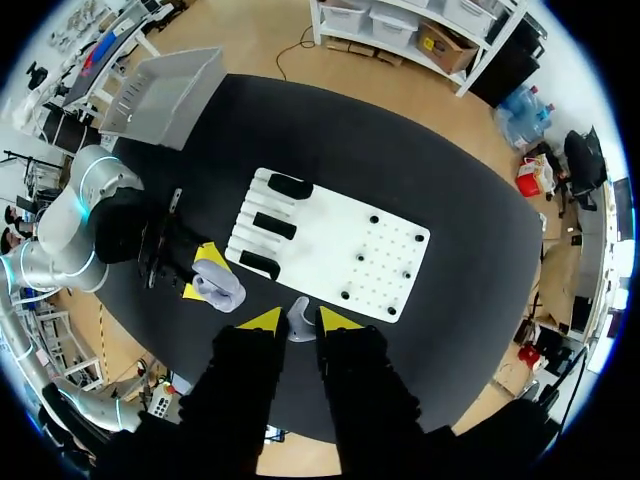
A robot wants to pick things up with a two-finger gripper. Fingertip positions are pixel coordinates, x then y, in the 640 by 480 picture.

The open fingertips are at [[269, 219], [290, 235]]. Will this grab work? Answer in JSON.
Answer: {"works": false, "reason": "too_narrow"}

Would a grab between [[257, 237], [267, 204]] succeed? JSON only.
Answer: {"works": true}

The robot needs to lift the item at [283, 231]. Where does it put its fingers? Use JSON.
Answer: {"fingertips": [[272, 239], [282, 213]]}

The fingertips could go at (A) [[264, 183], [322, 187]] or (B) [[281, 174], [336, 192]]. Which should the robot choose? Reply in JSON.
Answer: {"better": "A", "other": "slips"}

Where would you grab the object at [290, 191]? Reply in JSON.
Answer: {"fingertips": [[285, 204], [298, 175]]}

